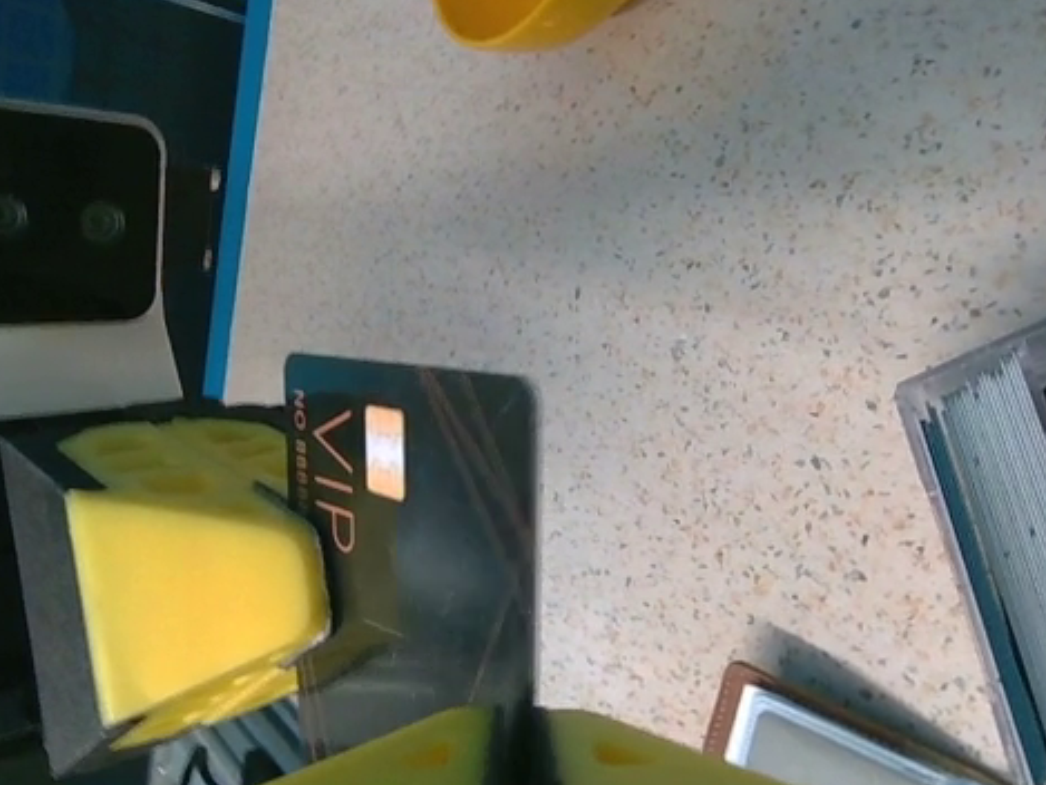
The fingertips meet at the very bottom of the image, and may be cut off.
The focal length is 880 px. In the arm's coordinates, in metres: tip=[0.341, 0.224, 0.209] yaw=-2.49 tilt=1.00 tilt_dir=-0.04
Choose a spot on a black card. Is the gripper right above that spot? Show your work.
Black card: at (411, 460)
Going straight down, the gripper lands at: (1039, 632)
Offset right in the picture ≈ -0.015 m
Offset up in the picture ≈ 0.032 m
Picture right, in the arm's axes = (cos(yaw), sin(yaw)) = (cos(-2.49), sin(-2.49)) = (-0.795, -0.606)
Picture up, in the arm's axes = (-sin(yaw), cos(yaw)) = (0.606, -0.795)
Move = offset right * picture right + offset up * picture up = -0.015 * (-0.795, -0.606) + 0.032 * (0.606, -0.795) = (0.031, -0.016) m
New position = tip + move = (0.341, 0.224) + (0.031, -0.016) = (0.372, 0.208) m
Length of the move = sqrt(0.031^2 + (-0.016)^2) = 0.035 m
Lined up (within 0.02 m)? 0.035 >= 0.02, so no
